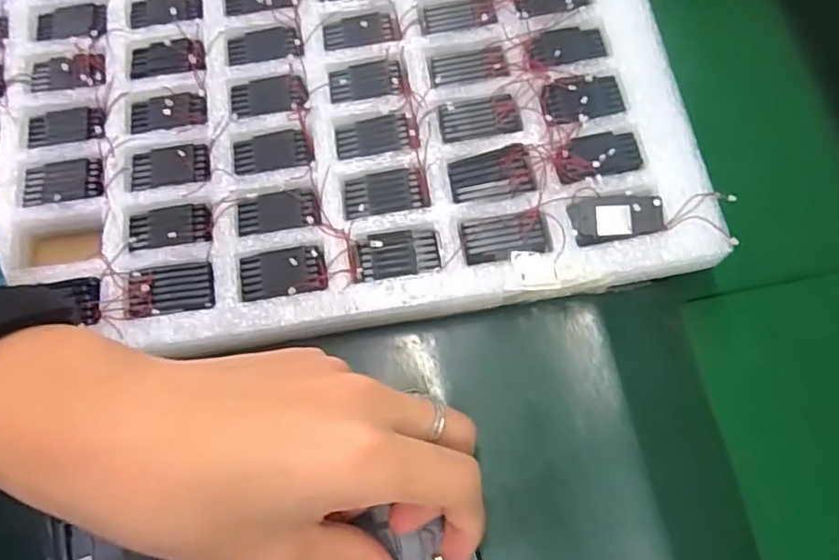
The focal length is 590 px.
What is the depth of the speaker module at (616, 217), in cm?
28.9
